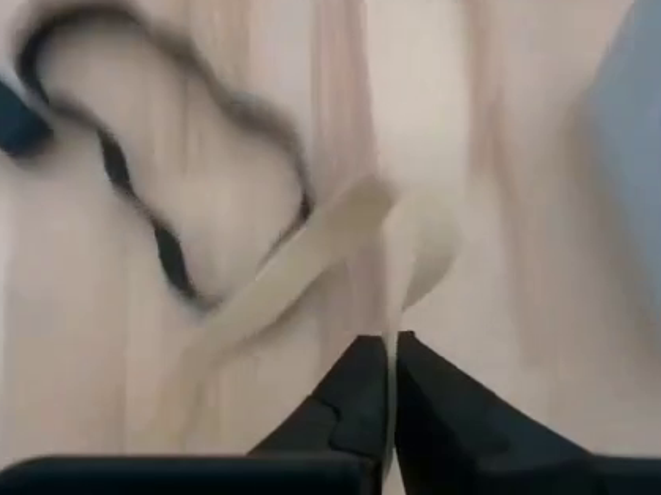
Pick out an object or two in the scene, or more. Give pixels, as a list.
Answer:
- black rubber band (172, 259)
- tan rubber band (284, 286)

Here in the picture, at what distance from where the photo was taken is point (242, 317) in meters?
0.183

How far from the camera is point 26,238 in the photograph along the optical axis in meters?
0.196

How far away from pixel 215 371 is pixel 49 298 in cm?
7.0

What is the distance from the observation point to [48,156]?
0.204 m

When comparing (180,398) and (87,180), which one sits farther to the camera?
(87,180)

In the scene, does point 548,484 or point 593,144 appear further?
point 593,144

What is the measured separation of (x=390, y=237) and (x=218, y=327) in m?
0.070

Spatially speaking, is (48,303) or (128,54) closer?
(48,303)

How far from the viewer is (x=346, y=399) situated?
2.84 inches

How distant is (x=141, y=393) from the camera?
179mm

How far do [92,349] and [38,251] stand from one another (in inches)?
1.75

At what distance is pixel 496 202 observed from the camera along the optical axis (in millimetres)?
188

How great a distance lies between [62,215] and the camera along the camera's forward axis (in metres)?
0.197

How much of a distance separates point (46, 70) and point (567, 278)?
0.727 ft

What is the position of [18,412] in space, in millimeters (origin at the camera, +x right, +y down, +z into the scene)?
(-112, 59, 180)

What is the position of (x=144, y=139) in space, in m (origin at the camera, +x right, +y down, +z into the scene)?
(-0.074, -0.043, 0.203)

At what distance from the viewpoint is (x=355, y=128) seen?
199mm
